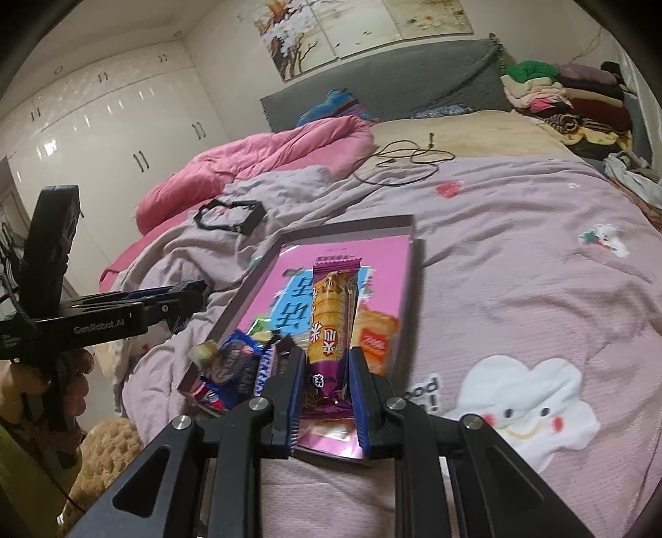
Question: How far from the camera would you say the orange packet seen at 379,335 is (cm)? A rough figure will do. Use a full sentence.
Answer: The orange packet seen at 379,335 appears at a camera distance of 20 cm.

Question: Which is the far one, the pale yellow-green sweet seen at 205,352 or the long purple-and-gold bar seen at 333,319? Use a full sentence.
Answer: Between the long purple-and-gold bar seen at 333,319 and the pale yellow-green sweet seen at 205,352, the one that lies farther from the camera is the pale yellow-green sweet.

Question: Estimate the distance between the camera and the blue wrapper seen at 238,368. Answer in cm. A rough figure will do. Use a full sentence.
Answer: The estimated depth of the blue wrapper seen at 238,368 from the camera is 21 cm.

Question: What distance is the surface at 512,433 from the camera at (cm)? A rough figure will do. Use a full sentence.
Answer: The surface at 512,433 lies at roughly 13 cm from the camera.

